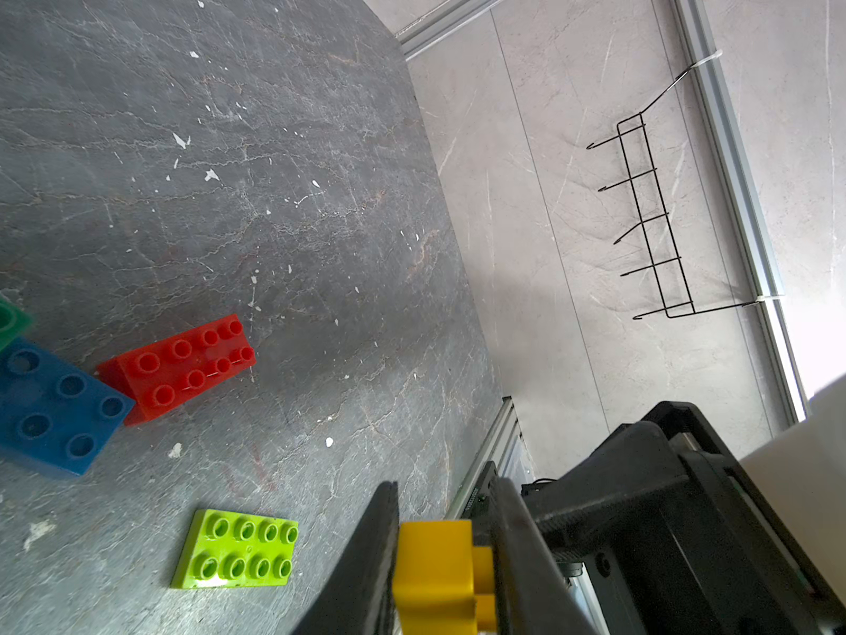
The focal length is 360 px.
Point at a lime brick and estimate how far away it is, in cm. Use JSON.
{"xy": [240, 547], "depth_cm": 19.5}
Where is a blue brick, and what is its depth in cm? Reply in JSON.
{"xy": [31, 411], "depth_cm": 13.3}
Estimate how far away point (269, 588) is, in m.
0.21
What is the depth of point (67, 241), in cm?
16.9
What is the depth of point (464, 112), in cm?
73.3
